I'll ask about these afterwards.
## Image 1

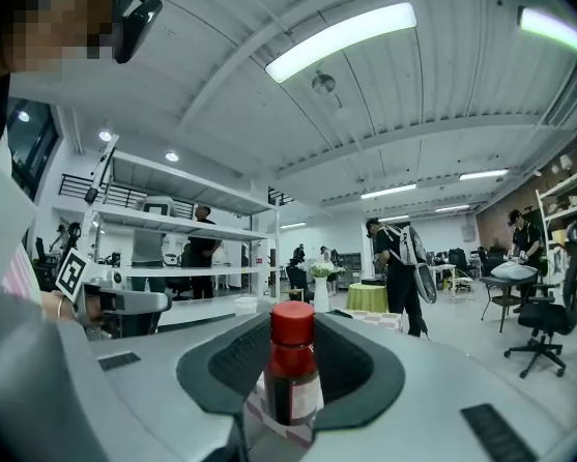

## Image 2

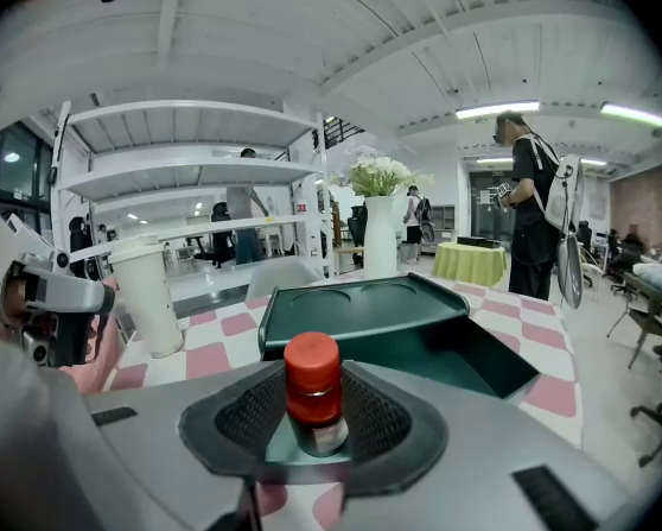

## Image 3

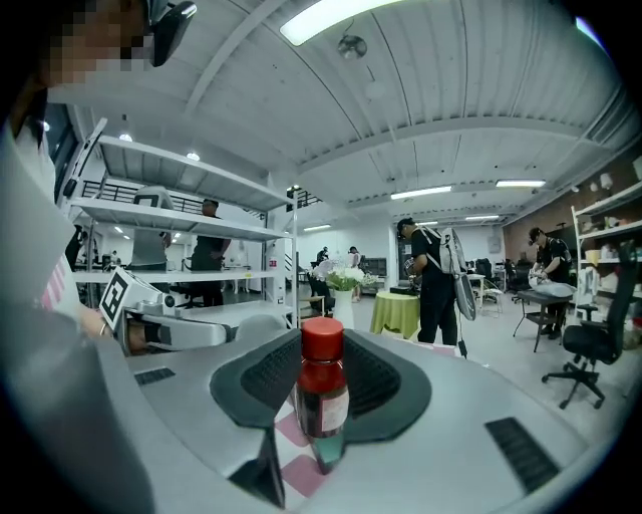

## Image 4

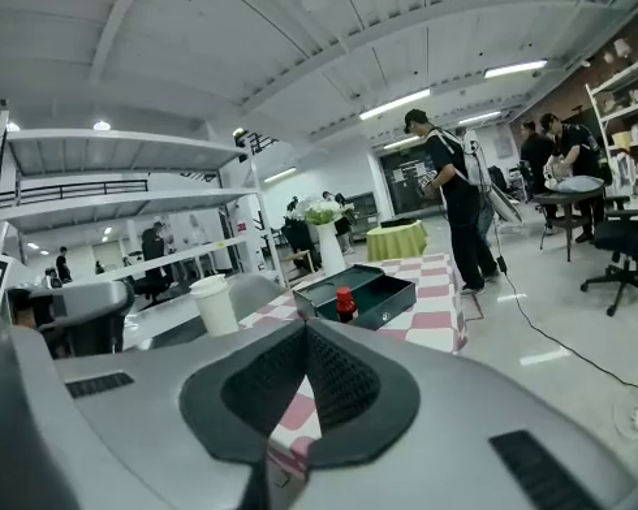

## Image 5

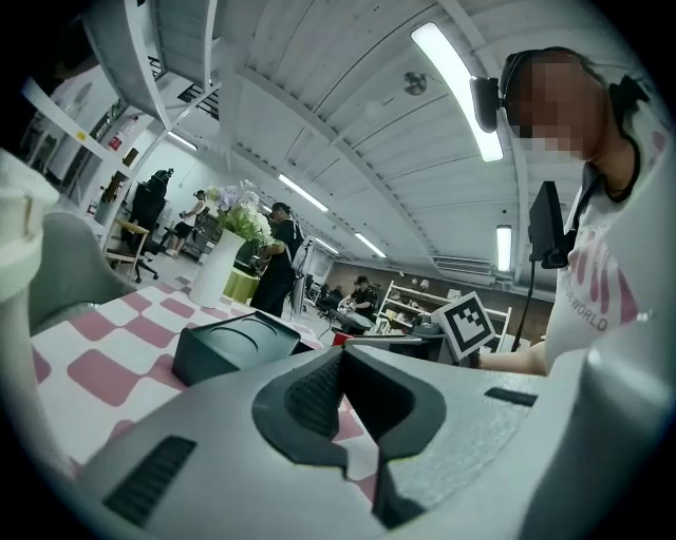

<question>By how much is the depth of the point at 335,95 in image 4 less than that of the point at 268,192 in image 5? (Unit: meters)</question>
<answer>1.81 meters</answer>
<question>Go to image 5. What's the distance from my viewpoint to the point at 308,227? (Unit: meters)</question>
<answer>5.01 meters</answer>
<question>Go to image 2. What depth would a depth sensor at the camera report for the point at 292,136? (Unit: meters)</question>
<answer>1.56 meters</answer>
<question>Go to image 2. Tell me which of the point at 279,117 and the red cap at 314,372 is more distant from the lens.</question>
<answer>the point at 279,117</answer>
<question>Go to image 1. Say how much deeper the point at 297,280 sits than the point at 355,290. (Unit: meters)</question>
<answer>0.83 meters</answer>
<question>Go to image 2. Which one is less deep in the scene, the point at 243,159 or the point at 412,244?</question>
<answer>the point at 243,159</answer>
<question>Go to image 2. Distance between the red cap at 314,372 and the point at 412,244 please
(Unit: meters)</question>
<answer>4.24 meters</answer>
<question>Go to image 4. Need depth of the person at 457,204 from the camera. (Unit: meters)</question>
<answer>1.41 meters</answer>
